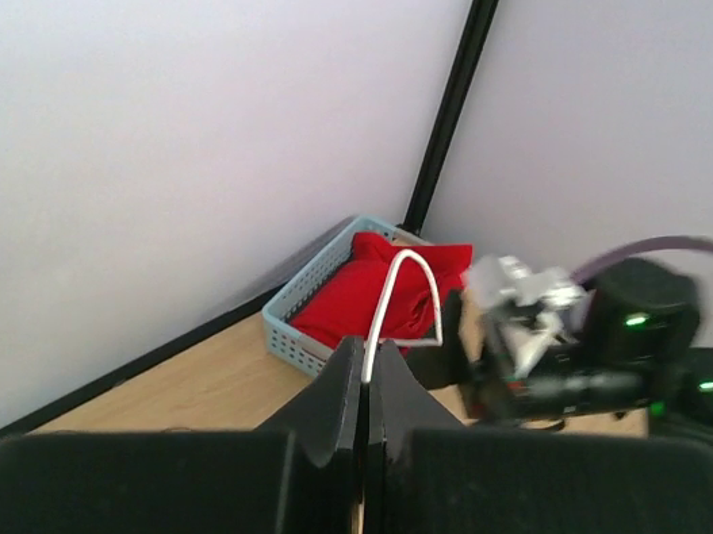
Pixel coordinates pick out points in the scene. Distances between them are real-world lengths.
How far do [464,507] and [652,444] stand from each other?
0.043 feet

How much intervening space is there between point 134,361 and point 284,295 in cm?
21.9

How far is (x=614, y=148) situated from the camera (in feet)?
2.48

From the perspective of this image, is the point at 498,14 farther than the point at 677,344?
Yes

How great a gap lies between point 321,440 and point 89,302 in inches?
23.87

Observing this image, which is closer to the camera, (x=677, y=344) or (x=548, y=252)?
(x=677, y=344)

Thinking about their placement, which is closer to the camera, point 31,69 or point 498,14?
point 31,69

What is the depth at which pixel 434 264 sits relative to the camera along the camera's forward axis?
0.82 m

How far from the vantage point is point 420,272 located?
0.83 meters

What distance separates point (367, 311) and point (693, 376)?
45.3 centimetres

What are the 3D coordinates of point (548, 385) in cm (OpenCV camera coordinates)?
(13.6, 8.4, 36.8)

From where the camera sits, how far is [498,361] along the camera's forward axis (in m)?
0.36

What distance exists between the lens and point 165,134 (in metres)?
0.55

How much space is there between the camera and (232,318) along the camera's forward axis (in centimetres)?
78.9

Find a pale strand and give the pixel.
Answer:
[380, 304]

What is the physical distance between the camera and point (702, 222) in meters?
0.71

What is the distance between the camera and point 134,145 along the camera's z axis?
20.78 inches

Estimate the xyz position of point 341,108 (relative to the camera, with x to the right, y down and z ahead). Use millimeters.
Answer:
(-20, -213, 724)
